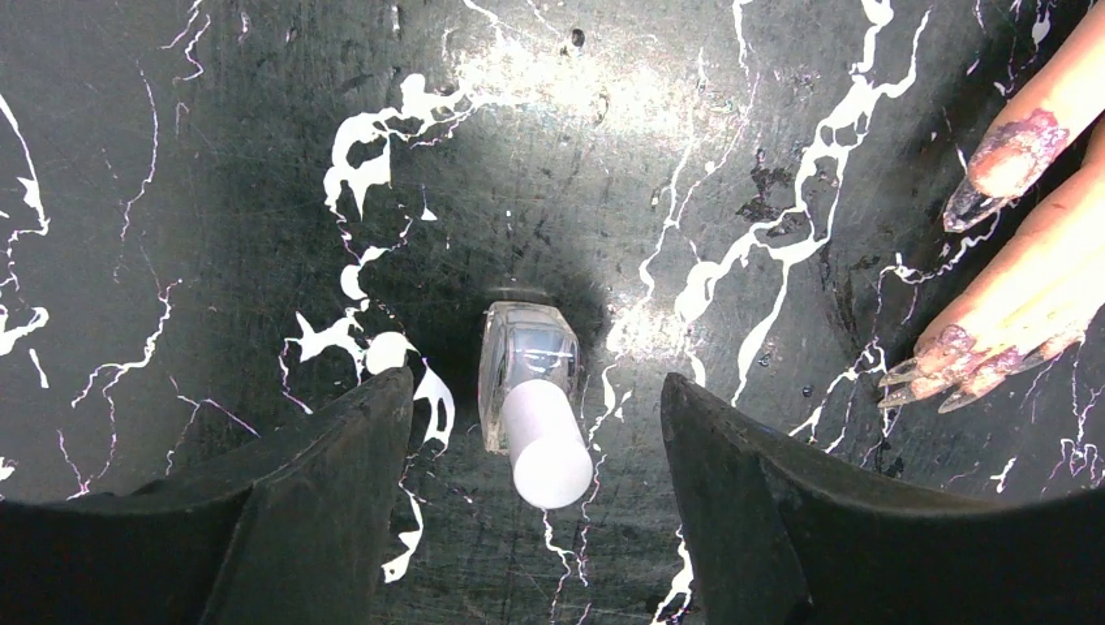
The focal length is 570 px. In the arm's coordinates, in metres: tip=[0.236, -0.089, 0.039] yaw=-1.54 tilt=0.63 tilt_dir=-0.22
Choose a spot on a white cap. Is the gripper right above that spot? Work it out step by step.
White cap: pixel (549, 448)
Spot straight below the gripper: (533, 384)
Error right in the picture: about -0.004 m
Error up in the picture: about 0.004 m
Picture right, in the arm's axes = (cos(yaw), sin(yaw)) = (cos(-1.54), sin(-1.54)) = (0.031, -1.000)
Picture up, in the arm's axes = (-sin(yaw), cos(yaw)) = (1.000, 0.031)
Move = error right * picture right + error up * picture up = -0.004 * (0.031, -1.000) + 0.004 * (1.000, 0.031) = (0.004, 0.004) m
New position = tip + move = (0.236, -0.089) + (0.004, 0.004) = (0.240, -0.085) m
Length of the move = sqrt(0.004^2 + 0.004^2) = 0.006 m
Lined up (within 0.02 m)? 0.006 < 0.02, so yes
